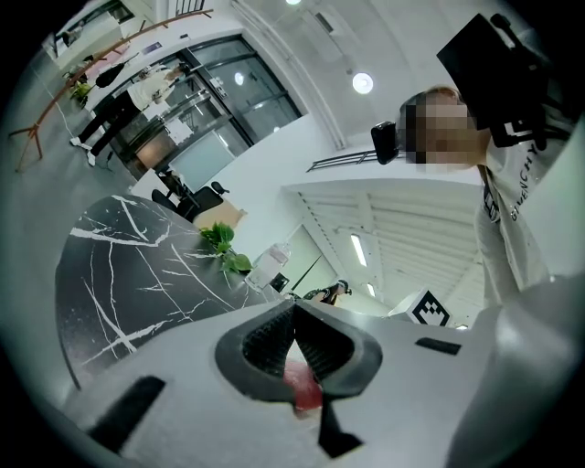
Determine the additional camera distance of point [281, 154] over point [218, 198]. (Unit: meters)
1.38 metres.
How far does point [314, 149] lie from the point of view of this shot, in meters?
3.60 metres.
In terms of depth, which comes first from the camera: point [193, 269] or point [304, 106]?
Point [193, 269].
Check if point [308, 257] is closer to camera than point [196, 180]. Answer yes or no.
No.
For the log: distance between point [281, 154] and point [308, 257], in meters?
3.33 metres.
